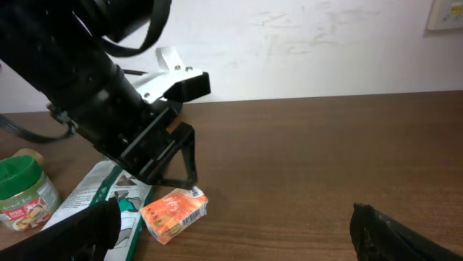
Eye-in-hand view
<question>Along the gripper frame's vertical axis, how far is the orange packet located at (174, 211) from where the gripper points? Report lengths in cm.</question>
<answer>13.8 centimetres down</answer>
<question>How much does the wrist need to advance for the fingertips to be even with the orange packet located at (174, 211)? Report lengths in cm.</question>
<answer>14.6 centimetres</answer>
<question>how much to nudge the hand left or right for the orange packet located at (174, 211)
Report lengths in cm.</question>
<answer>6.8 centimetres to the left</answer>
